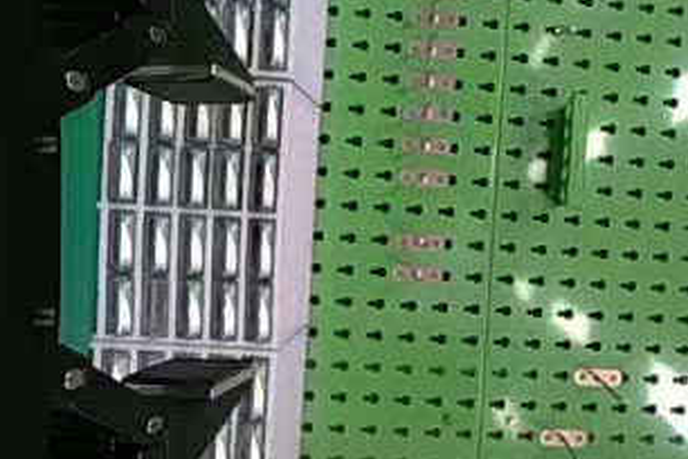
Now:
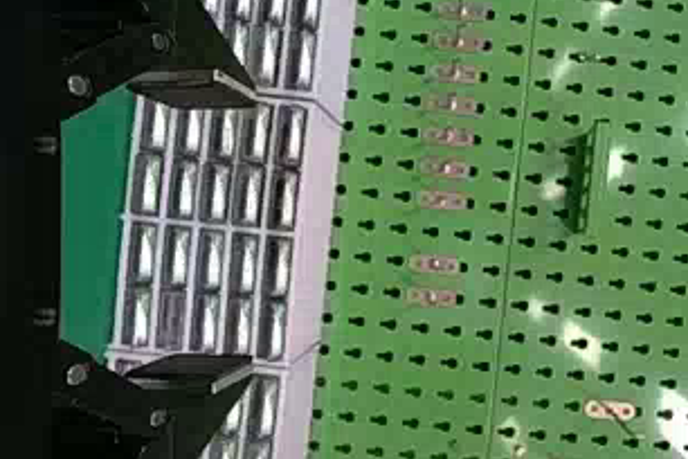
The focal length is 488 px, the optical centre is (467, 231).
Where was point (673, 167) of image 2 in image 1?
[651, 137]
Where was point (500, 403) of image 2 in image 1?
[490, 377]
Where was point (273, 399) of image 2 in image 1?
[263, 380]
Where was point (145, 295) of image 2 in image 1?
[126, 284]
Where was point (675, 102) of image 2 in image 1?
[651, 72]
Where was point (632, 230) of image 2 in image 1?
[614, 200]
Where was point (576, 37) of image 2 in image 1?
[551, 10]
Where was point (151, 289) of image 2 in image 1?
[133, 276]
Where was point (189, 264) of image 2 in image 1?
[171, 250]
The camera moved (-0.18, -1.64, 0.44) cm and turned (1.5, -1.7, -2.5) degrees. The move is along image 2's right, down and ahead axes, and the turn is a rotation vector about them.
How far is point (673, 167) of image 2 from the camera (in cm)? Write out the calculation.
Same point in image 1: (651, 137)
Lens distortion: small
With the camera's turn undone = (651, 137) rotated by (-1.5, 1.7, 2.5) degrees = (671, 158)
Shift in y = 158 − 167 = -9 px, too small to triangulate
Depth ≈ 77.1 cm
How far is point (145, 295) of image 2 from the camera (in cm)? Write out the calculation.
Same point in image 1: (126, 284)
Lens distortion: small
With the camera's turn undone = (126, 284) rotated by (-1.5, 1.7, 2.5) degrees = (144, 281)
Shift in y = 281 − 295 = -14 px
Pixels from centre = 281 − 231 = 50 px
Depth = (focal length × move down − pixels from centre × move ahead) / shift = (488 × (-1.64) − 50 × 0.44) / (-14) = (-800.32 − 22) / (-14) = -822.32 / (-14) = 58.7 cm
